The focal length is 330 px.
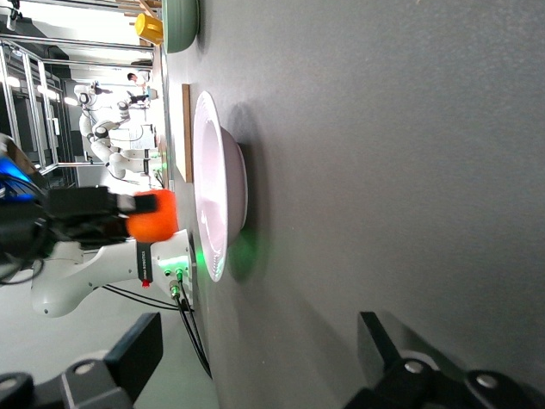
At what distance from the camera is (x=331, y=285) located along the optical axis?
0.197 m

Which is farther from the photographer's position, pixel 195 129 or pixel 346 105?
pixel 195 129

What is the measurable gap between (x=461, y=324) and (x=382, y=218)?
0.052 metres

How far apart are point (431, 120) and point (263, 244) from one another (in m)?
0.216

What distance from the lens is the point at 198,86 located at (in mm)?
629

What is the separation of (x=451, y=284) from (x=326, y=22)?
5.88 inches

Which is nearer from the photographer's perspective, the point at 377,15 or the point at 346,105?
the point at 377,15

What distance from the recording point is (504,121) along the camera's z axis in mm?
95

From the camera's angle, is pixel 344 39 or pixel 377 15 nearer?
pixel 377 15

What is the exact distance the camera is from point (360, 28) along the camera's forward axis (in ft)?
0.511

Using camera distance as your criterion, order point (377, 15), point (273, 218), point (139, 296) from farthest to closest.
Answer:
point (139, 296), point (273, 218), point (377, 15)

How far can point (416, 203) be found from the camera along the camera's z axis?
13.0 centimetres

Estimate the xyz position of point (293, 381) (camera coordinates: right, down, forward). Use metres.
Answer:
(0.016, 0.141, 0.263)

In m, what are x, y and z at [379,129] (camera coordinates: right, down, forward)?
(0.048, -0.033, 0.148)

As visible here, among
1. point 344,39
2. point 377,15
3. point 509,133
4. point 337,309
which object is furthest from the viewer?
point 337,309

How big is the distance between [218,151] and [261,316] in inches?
8.33

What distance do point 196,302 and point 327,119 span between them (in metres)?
0.850

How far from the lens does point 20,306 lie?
0.968 metres

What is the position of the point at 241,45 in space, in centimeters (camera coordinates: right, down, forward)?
(-3.2, -16.5, 34.4)

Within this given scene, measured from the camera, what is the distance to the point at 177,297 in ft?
2.889

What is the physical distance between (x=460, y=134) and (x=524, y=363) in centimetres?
7.1

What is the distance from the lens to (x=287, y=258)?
25.8cm

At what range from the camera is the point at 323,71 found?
0.626ft
